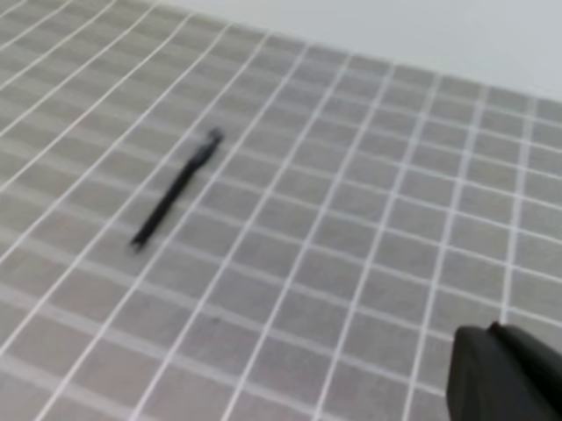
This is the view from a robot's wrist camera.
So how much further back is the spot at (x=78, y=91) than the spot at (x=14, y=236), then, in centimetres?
12.0 cm
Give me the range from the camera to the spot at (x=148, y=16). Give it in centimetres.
63.3 cm
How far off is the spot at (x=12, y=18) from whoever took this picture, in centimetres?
60.3 cm
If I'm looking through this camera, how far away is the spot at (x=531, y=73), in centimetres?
58.2 cm
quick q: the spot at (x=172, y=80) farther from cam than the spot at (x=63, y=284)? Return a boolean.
True
